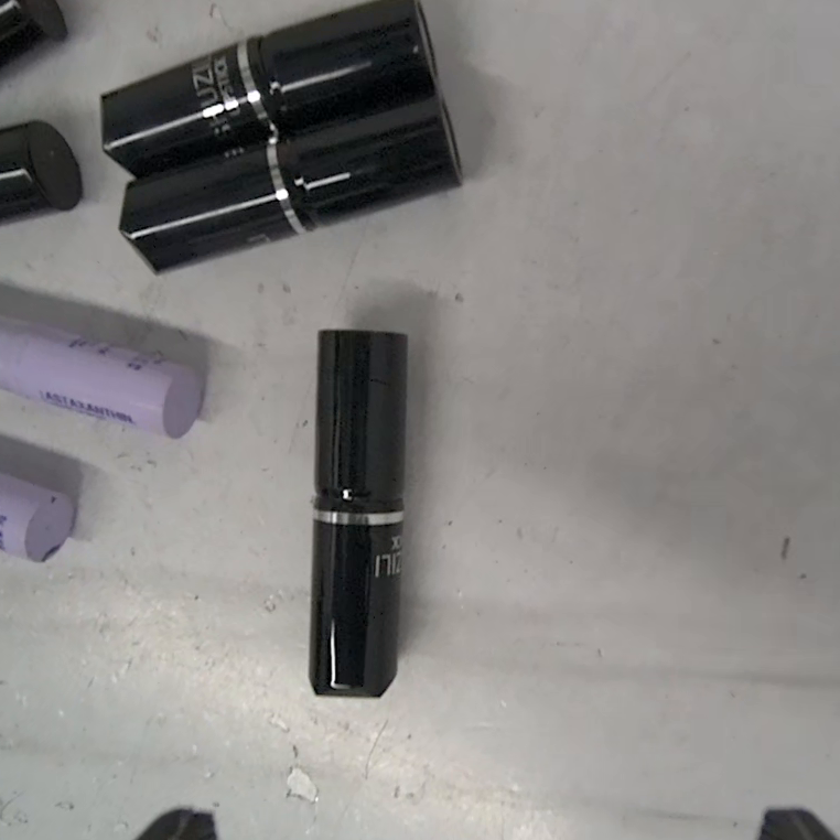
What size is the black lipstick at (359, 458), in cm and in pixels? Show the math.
Actual size ≈ 7.4 cm
Opposite edges: (353, 694), (363, 331)
Size in pixels = sqrt((363 - 353)^2 + (694 - 331)^2) = 363 px
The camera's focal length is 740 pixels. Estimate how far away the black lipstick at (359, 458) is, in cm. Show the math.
Distance from the camera = focal length * actual size / size in pixels = 740 * 7.4 / 363 = 15.1 cm
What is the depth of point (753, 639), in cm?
16.8
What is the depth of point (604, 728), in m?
0.174
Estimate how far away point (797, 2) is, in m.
0.160
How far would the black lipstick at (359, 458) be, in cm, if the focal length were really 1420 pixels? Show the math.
Distance from the camera = focal length * actual size / size in pixels = 1420 * 7.4 / 363 = 28.9 cm
